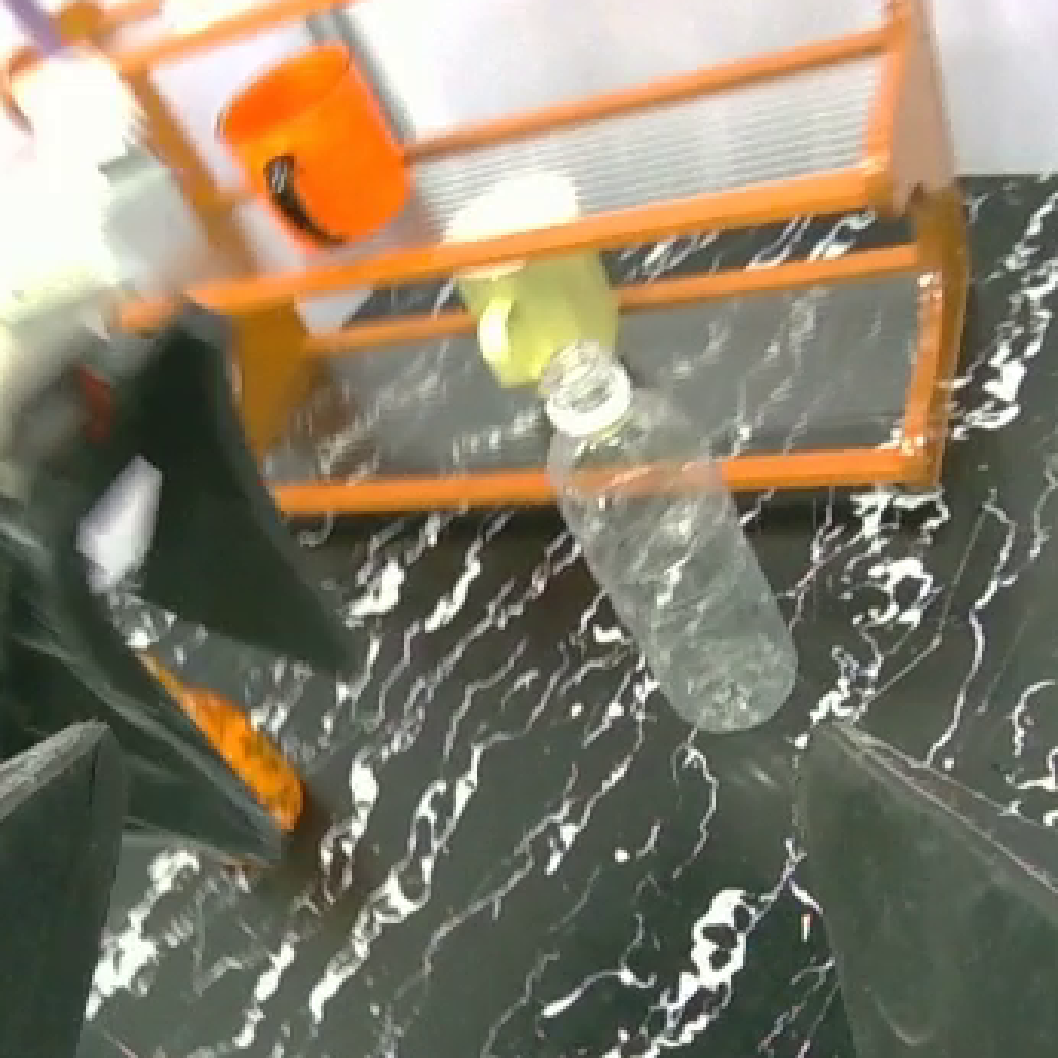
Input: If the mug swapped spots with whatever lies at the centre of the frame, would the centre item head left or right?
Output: left
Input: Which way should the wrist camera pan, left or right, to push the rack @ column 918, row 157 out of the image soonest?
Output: left
